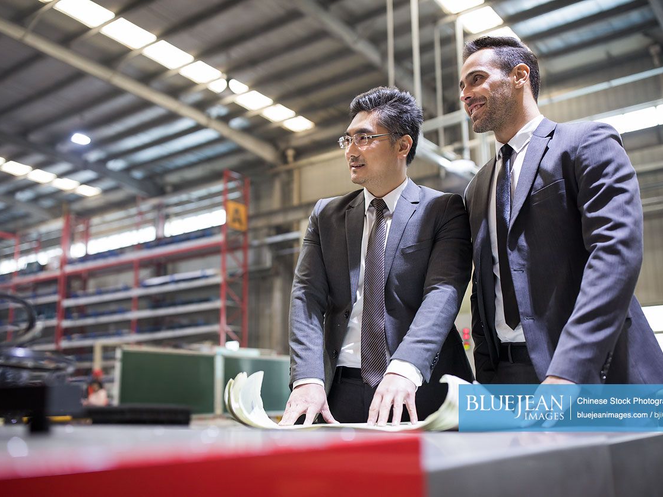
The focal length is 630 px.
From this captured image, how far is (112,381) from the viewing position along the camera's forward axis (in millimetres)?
14327

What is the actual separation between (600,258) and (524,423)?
1.14ft

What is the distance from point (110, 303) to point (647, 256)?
43.7 feet

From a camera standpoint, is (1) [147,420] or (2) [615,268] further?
(1) [147,420]

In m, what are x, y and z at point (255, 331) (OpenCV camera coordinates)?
(-1.76, 1.92, 14.62)

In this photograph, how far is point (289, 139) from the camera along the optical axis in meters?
13.6

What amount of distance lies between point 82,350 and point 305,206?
8386mm

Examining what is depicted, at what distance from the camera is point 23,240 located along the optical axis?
18966 millimetres

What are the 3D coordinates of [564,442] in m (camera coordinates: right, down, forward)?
(0.20, 0.16, 0.53)

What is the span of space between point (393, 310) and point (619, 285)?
53cm

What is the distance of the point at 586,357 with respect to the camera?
1012mm

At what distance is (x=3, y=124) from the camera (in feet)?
42.6

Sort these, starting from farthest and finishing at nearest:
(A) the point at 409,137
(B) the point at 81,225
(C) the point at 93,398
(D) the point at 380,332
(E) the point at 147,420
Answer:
(B) the point at 81,225 → (C) the point at 93,398 → (E) the point at 147,420 → (A) the point at 409,137 → (D) the point at 380,332

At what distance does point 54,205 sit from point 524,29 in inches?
542

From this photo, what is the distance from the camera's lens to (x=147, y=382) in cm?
794

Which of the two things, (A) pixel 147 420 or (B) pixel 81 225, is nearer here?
(A) pixel 147 420

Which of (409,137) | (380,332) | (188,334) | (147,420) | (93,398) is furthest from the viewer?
(188,334)

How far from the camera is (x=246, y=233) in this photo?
14.0m

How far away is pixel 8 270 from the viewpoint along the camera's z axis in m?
20.3

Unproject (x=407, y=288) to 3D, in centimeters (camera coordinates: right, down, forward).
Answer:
(18, 10, 149)

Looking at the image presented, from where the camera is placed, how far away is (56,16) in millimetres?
9303

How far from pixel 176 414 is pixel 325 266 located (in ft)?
18.1

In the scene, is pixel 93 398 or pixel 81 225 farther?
pixel 81 225
